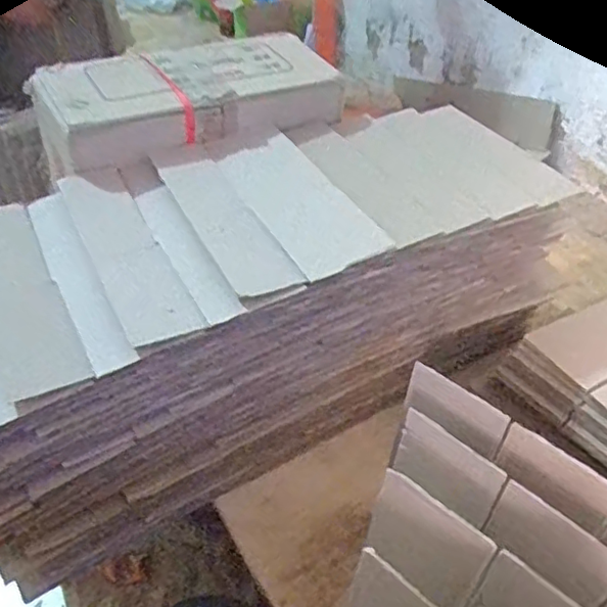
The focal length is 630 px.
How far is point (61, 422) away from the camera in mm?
425

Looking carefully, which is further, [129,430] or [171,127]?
[171,127]

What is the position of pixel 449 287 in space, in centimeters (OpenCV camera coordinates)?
(13.1, -1.4, 57.1)

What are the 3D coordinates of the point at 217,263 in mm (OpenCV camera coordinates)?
(-65, -30, 477)

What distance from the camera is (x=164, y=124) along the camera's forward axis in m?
0.57

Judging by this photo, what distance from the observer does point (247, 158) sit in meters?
0.58

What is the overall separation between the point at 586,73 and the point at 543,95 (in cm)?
7.1

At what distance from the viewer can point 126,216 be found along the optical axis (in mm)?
515

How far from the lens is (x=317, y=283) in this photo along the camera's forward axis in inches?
18.57

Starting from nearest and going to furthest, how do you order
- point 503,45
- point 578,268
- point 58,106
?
point 58,106, point 578,268, point 503,45

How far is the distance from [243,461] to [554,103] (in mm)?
735

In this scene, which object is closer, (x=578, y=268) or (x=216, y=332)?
(x=216, y=332)

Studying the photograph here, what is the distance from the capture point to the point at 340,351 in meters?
0.55

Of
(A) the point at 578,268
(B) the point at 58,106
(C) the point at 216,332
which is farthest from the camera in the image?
(A) the point at 578,268

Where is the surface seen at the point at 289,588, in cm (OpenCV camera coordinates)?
(-1.2, 23.8, 53.1)

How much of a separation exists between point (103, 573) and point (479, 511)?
15.94 inches

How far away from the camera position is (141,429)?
468 millimetres

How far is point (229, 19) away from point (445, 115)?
3.351ft

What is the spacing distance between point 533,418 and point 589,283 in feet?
1.10

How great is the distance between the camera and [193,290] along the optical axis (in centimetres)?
46.2

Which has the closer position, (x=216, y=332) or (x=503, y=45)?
(x=216, y=332)

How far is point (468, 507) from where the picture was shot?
435 millimetres

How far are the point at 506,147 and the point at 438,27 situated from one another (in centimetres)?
61.8
